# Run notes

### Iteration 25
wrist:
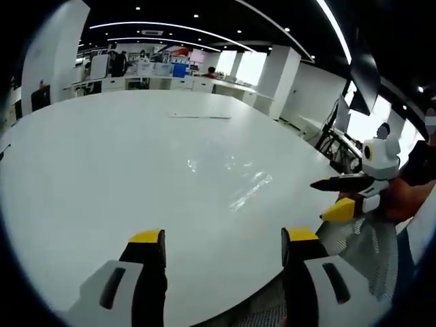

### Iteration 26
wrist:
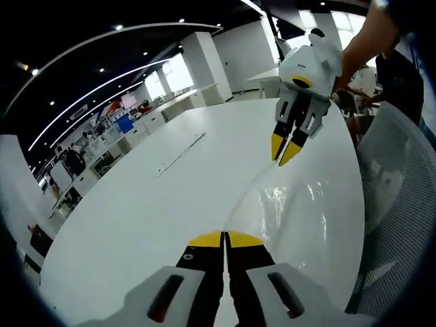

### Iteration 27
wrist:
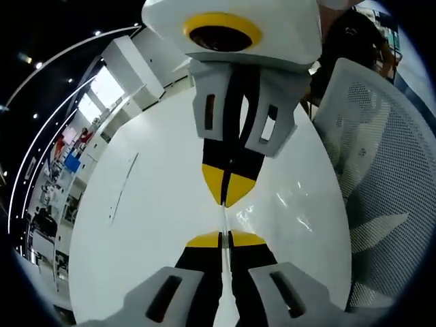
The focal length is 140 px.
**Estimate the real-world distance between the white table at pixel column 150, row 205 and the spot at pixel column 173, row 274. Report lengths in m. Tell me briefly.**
Looks like 0.30 m.

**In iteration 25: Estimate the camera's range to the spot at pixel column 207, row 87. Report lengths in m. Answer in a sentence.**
The depth is 2.32 m.

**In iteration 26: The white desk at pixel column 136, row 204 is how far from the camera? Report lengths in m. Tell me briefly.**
About 0.39 m.

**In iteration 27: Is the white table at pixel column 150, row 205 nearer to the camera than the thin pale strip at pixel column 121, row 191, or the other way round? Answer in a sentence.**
The white table sits closer.

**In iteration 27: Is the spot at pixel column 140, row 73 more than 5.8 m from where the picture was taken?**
No

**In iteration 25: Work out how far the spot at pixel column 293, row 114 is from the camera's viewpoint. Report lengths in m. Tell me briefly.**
Approximately 4.19 m.

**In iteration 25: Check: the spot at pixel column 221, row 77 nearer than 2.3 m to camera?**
No

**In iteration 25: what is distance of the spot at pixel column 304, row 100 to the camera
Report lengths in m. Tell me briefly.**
3.77 m.

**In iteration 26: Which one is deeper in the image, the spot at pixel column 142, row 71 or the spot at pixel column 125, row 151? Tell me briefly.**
the spot at pixel column 142, row 71

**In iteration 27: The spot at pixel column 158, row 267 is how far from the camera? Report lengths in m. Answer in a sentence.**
I'd say 0.21 m.

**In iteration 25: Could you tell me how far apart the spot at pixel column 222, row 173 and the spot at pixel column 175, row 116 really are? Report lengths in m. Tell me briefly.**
Straight line: 0.35 m.

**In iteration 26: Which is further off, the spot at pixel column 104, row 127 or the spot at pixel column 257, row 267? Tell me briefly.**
The spot at pixel column 104, row 127.

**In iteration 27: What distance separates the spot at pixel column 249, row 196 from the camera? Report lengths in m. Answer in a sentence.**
The camera is 0.24 m from the spot at pixel column 249, row 196.

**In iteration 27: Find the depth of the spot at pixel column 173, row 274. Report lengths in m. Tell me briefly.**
Around 0.05 m.

